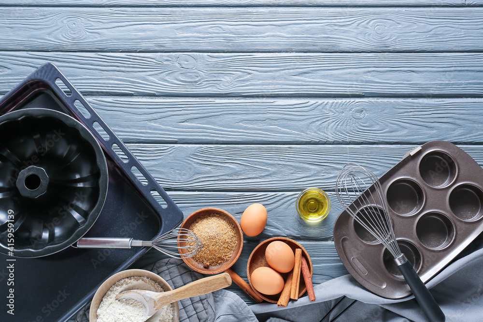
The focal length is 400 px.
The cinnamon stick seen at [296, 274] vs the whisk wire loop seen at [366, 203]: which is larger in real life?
whisk wire loop
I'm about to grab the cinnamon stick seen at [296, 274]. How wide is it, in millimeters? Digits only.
11
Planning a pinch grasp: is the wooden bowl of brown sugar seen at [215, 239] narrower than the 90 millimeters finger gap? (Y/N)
N
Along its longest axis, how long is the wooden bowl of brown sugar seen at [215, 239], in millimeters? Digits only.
188
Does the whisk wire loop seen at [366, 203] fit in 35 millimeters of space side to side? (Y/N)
N
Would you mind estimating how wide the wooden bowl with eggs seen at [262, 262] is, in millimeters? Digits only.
115
